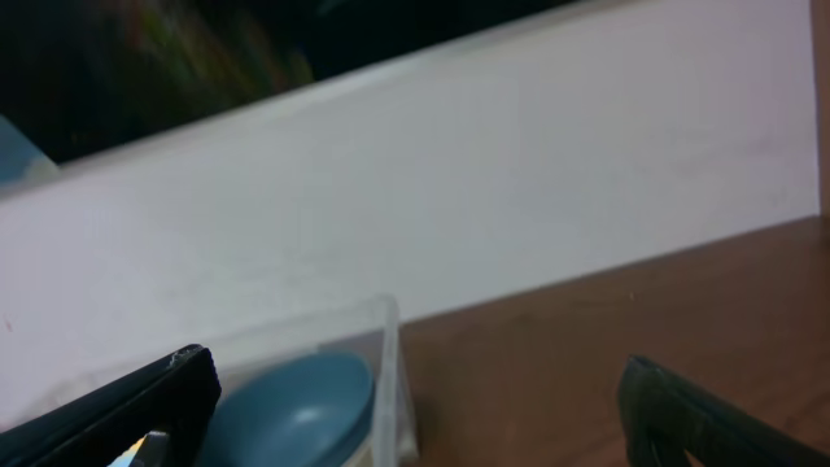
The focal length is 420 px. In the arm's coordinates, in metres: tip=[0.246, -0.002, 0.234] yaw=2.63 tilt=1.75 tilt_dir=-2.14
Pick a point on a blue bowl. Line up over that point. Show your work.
Blue bowl: pixel (292, 422)
Where the gripper would land: below the picture
Offset right in the picture ≈ -0.187 m
Offset up in the picture ≈ 0.269 m
Picture right, in the arm's axes = (cos(yaw), sin(yaw)) = (cos(2.63), sin(2.63)) = (-0.872, 0.490)
Picture up, in the arm's axes = (-sin(yaw), cos(yaw)) = (-0.490, -0.872)
Move = offset right * picture right + offset up * picture up = -0.187 * (-0.872, 0.490) + 0.269 * (-0.490, -0.872) = (0.031, -0.326) m
New position = tip + move = (0.246, -0.002) + (0.031, -0.326) = (0.277, -0.328) m
Distance to move = sqrt(0.031^2 + (-0.326)^2) = 0.327 m
Lined up already (within 0.02 m)? 0.327 >= 0.02, so no
